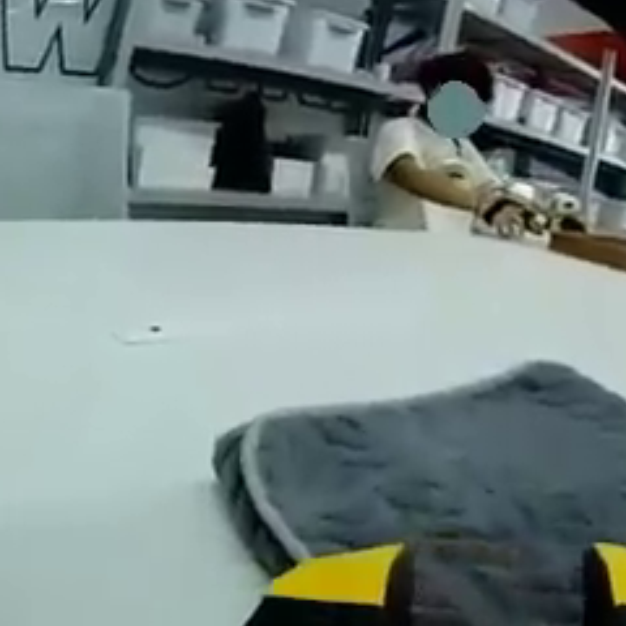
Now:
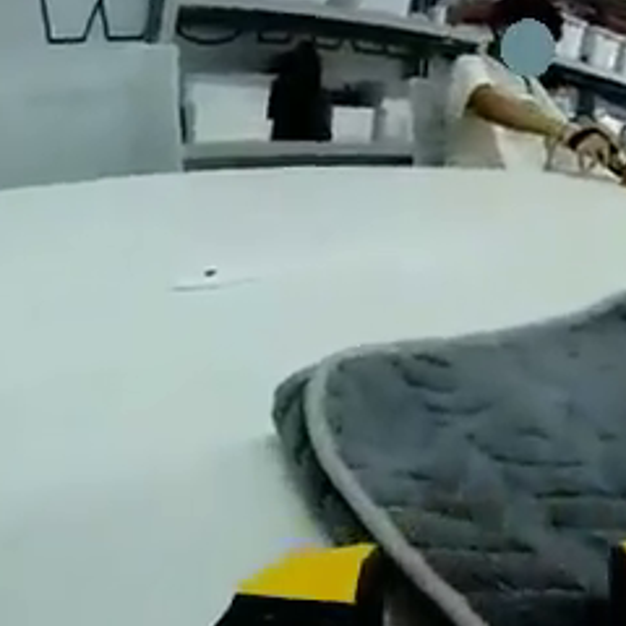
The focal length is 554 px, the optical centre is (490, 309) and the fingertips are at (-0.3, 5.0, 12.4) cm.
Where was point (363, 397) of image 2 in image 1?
[290, 451]
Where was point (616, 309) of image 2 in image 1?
[518, 379]
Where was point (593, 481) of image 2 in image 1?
[475, 526]
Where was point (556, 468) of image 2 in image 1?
[445, 514]
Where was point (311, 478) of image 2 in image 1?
[245, 517]
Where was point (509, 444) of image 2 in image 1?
[408, 494]
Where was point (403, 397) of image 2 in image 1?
[323, 452]
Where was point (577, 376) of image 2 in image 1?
[473, 439]
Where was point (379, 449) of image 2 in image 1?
[301, 495]
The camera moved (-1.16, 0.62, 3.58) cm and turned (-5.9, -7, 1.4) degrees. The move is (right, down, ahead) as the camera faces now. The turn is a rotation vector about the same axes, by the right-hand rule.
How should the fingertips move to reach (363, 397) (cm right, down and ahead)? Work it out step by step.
In image 1: (290, 451)
Lens distortion: too large to triangulate
Depth by eye ≈ 19.3 cm
Right of the camera ≈ -4.5 cm
Down from the camera ≈ 3.2 cm
From the fingertips = (right, down, depth) − fingertips = (-4.5, 3.2, 19.3) − (-0.3, 5.0, 12.4) = (-4.2, -1.8, 6.9) cm
Would the fingertips close on that exact spot? no
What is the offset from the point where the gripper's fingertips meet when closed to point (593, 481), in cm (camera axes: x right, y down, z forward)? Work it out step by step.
In image 1: (475, 526)
Lens distortion: too large to triangulate
Depth by eye ≈ 16.5 cm
Right of the camera ≈ 3.2 cm
Down from the camera ≈ 5.4 cm
From the fingertips = (right, down, depth) − fingertips = (3.2, 5.4, 16.5) − (-0.3, 5.0, 12.4) = (3.5, 0.4, 4.1) cm
Would the fingertips close on that exact spot? no
